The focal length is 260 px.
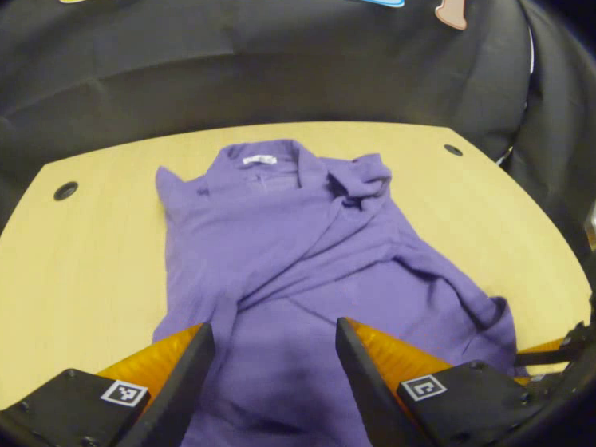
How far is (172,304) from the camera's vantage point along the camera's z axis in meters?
0.214

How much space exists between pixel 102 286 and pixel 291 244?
237mm

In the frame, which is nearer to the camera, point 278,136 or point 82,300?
point 82,300

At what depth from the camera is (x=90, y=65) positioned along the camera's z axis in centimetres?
31.5

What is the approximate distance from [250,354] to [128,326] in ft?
0.449

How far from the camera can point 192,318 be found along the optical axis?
0.199 meters

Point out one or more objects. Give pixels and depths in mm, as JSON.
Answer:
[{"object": "purple button-front garment", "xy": [279, 247], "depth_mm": 250}, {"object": "wooden table", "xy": [80, 270], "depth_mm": 241}]

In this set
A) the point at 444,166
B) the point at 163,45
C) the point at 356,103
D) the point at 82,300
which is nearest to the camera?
the point at 82,300

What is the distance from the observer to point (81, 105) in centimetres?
37.6

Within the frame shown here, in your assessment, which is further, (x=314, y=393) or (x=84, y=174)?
(x=84, y=174)

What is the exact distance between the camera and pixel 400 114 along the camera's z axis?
0.632 meters

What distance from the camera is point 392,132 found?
1.993 ft

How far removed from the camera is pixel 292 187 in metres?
0.402

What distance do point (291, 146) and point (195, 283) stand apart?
32.8cm

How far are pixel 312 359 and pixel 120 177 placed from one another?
0.463m

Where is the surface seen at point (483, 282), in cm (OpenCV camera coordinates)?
(27.3, 9.6, 28.9)

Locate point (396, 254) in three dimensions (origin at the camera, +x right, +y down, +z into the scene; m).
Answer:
(0.118, 0.041, 0.284)

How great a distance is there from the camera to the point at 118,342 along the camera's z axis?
0.190 meters
